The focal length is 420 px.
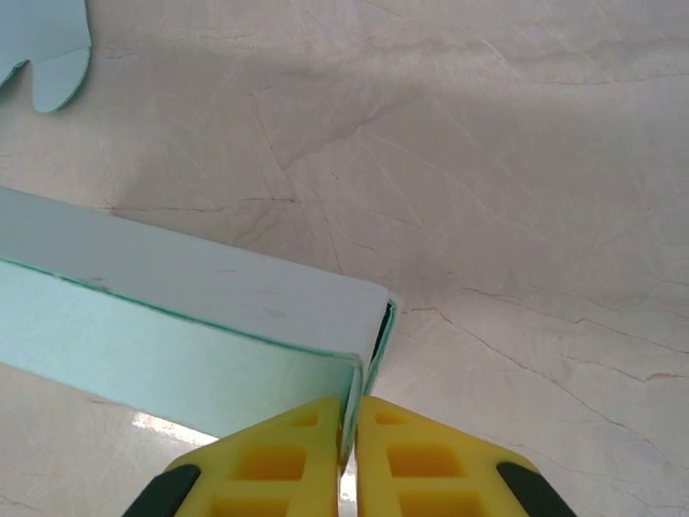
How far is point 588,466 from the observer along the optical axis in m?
0.175

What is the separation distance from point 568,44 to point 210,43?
0.170 m

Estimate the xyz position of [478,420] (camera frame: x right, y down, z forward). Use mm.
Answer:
(60, 70, 183)

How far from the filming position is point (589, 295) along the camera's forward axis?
0.178 metres

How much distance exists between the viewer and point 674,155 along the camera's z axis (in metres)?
0.176

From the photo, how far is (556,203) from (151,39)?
0.216 meters

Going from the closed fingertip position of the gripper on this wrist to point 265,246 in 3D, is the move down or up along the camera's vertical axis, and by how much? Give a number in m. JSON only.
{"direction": "up", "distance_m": 0.042}

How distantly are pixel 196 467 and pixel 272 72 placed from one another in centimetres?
19.0

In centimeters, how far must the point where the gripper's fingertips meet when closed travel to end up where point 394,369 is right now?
10.1

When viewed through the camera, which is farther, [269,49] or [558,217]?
[269,49]

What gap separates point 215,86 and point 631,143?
0.193 meters

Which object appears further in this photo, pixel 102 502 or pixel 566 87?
pixel 102 502

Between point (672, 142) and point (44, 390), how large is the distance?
12.57 inches

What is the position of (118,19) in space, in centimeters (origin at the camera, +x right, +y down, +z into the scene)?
(-11.7, -12.8, 22.3)

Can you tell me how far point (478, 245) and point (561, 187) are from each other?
4.3 cm

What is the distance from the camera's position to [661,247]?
0.175 m

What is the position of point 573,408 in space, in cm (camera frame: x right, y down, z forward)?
(9.9, 6.3, 17.7)

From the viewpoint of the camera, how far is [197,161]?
21.1cm

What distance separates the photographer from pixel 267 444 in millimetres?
70

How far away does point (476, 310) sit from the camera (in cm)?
18.6

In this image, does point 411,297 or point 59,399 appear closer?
point 411,297

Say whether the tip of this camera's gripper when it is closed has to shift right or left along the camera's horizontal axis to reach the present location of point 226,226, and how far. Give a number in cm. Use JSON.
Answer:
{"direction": "left", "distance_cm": 5.6}

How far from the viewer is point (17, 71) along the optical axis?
23.1 cm

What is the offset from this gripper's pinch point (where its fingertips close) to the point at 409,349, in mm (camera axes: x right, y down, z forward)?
(30, 5, 97)

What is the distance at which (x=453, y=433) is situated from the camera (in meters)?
0.072
